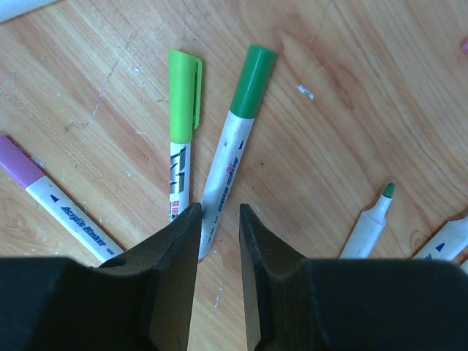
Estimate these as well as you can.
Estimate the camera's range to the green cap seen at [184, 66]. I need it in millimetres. 123 millimeters
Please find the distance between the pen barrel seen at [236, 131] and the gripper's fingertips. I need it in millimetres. 44 millimeters
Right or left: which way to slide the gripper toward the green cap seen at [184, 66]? left
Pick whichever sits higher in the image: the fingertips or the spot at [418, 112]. the spot at [418, 112]
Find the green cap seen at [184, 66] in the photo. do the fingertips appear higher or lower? lower
